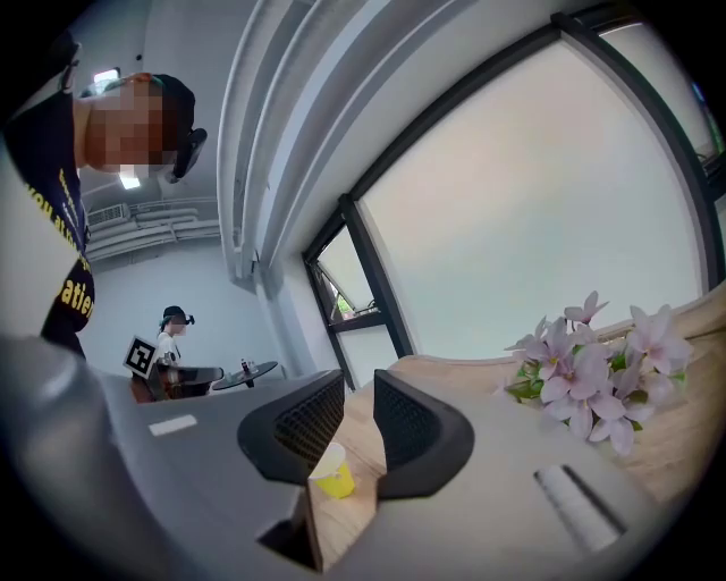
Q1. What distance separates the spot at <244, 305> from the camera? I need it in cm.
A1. ~221.8 cm

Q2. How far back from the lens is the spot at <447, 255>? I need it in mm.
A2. ~799 mm

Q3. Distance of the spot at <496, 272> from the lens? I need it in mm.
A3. ~643 mm

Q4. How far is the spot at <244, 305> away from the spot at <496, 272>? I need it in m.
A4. ~2.808 m

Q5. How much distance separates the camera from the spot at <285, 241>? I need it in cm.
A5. ~146.2 cm

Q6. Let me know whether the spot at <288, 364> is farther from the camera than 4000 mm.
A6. no

